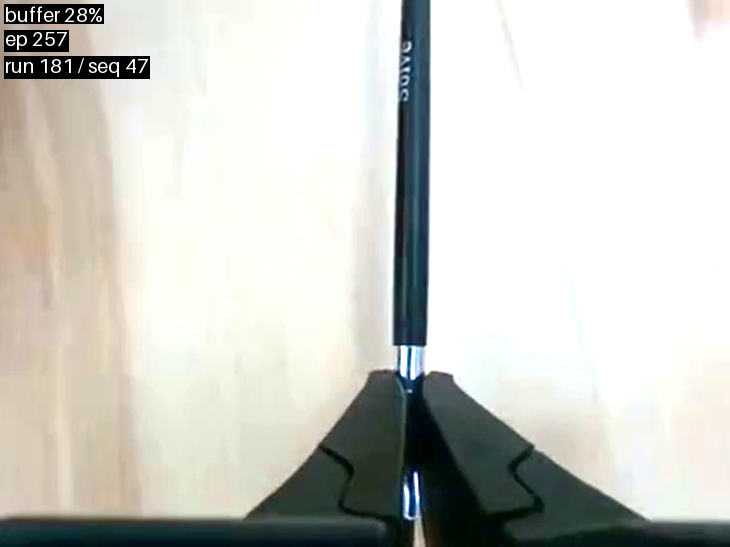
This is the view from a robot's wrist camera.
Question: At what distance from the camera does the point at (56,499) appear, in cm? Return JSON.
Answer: {"value_cm": 11.3}

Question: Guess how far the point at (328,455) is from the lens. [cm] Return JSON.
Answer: {"value_cm": 7.1}

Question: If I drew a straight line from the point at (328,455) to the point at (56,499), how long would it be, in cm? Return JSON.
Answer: {"value_cm": 7.3}

